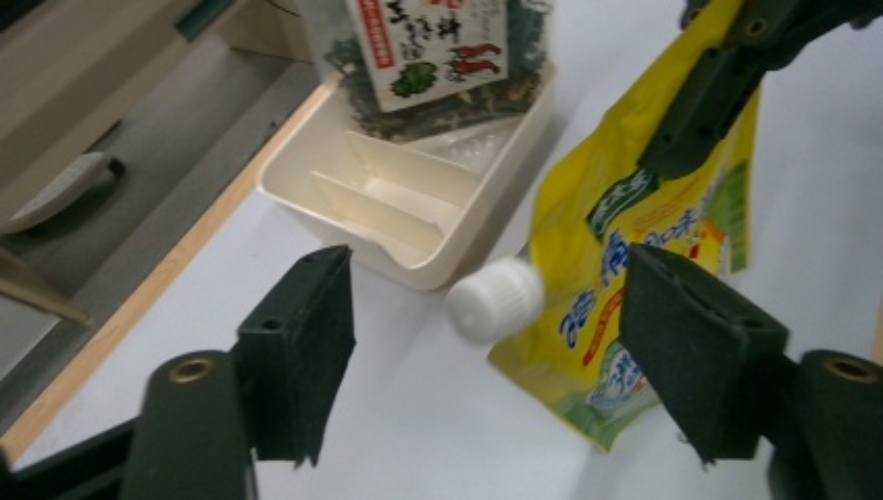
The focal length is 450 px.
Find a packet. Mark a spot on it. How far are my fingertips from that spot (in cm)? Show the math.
Where the fingertips would meet: at (480, 280), depth ~ 11.4 cm
Packet: at (436, 61), depth ~ 31.6 cm
Ahead = object depth - fingertip depth = 31.6 - 11.4 = 20.2 cm
Right of the fingertips ~ -1.4 cm
Down from the fingertips ~ -14.0 cm
Distance = sqrt(ahead**2 + right**2 + down**2) = sqrt(20.2**2 + (-1.4)**2 + (-14.0)**2) = 24.6 cm
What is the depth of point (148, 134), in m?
1.723
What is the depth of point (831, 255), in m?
0.283
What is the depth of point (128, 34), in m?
1.173
